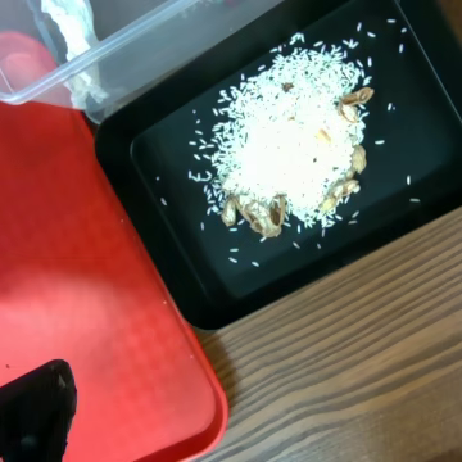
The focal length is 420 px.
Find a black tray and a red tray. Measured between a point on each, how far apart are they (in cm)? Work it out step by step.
Black tray: pixel (444, 132), depth ~ 31.8 cm
Red tray: pixel (13, 280), depth ~ 39.1 cm
Difference in the image plane ~ 39.6 cm
Depth difference = 39.1 - 31.8 = 7.3 cm
Total distance = sqrt(difference in the image plane**2 + depth difference**2) = sqrt(39.6**2 + 7.3**2) = 40.3 cm
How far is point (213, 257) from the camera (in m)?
0.357
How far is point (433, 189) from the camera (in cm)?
32.3
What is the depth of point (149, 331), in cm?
37.4
